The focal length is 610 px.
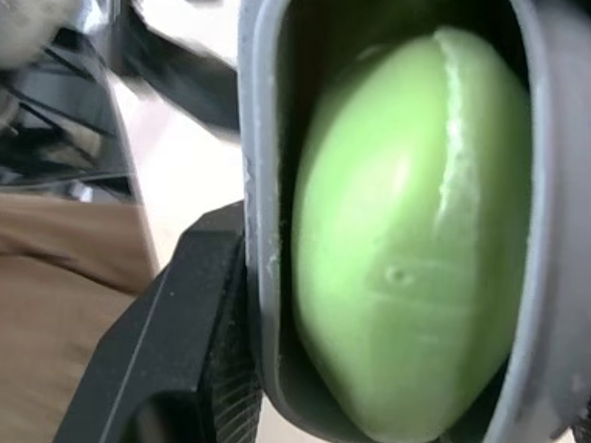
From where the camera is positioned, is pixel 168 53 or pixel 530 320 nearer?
pixel 530 320

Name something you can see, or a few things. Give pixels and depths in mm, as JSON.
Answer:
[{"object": "oval green soap bar", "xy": [408, 236], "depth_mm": 54}]

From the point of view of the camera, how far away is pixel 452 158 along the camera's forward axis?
0.053 m

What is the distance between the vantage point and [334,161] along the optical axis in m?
0.059

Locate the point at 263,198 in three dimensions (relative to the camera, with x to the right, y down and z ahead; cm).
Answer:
(-0.3, -0.3, 6.4)

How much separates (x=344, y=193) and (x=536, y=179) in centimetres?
1.7

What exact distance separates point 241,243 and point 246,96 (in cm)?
1.9

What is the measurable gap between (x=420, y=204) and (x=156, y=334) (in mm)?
30

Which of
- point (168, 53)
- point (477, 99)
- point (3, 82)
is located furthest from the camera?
point (3, 82)

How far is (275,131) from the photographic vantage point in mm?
61

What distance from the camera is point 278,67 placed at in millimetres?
60

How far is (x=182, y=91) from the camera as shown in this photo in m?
0.164

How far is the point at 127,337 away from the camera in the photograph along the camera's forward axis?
6.5 cm

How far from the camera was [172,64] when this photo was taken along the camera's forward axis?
16.3cm

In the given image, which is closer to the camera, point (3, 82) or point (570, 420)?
point (570, 420)

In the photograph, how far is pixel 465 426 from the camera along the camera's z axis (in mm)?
67

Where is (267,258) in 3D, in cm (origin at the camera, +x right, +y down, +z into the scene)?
(-0.3, 0.4, 6.6)
